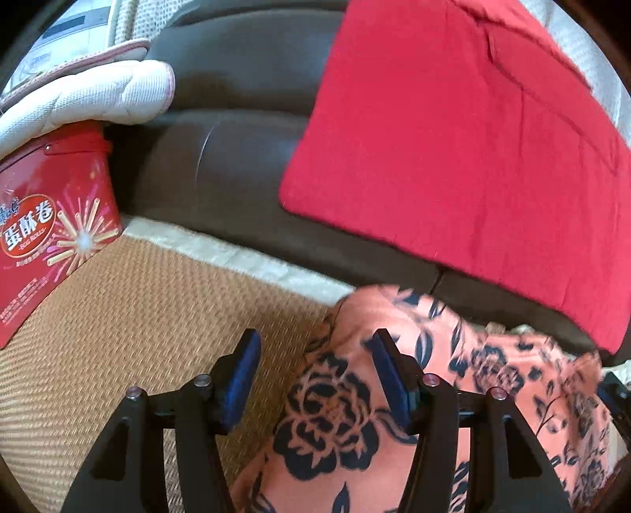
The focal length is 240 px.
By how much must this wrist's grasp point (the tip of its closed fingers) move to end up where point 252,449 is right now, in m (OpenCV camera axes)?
(-0.043, 0.089, 0.001)

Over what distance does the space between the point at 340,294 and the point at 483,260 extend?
0.19 metres

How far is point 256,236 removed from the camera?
0.31 m

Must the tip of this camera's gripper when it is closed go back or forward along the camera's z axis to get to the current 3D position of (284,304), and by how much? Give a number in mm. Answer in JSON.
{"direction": "forward", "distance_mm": 95}

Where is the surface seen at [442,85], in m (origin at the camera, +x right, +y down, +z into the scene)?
(0.173, -0.250, 0.221)

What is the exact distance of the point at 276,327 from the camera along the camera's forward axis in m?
0.21

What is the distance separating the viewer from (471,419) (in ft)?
0.20

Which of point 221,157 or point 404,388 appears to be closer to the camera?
point 404,388

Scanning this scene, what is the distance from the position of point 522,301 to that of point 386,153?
29.0 centimetres

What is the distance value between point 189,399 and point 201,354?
128 mm

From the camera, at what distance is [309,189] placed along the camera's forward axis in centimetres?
27.5

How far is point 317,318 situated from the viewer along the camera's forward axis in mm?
219

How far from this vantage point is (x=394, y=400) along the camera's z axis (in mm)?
78

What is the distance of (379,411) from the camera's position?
113 millimetres

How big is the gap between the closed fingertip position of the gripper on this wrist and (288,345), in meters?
0.07

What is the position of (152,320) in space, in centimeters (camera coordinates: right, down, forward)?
(-15.3, 4.7, 18.8)

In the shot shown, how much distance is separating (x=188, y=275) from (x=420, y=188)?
0.28 m

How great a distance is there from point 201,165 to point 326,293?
0.801ft

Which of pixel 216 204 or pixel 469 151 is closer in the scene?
pixel 469 151

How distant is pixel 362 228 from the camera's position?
0.28 metres

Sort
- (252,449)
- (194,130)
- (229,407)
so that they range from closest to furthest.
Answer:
(229,407), (252,449), (194,130)

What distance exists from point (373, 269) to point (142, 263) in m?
0.29

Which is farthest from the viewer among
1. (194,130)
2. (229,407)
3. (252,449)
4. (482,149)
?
(194,130)

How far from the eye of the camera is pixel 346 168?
26.3 centimetres

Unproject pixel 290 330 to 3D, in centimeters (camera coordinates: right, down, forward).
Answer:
(-2.1, 5.2, 20.6)

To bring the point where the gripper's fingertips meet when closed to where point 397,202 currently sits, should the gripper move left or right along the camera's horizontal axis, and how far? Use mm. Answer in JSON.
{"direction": "right", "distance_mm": 96}

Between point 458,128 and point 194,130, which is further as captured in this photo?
point 194,130
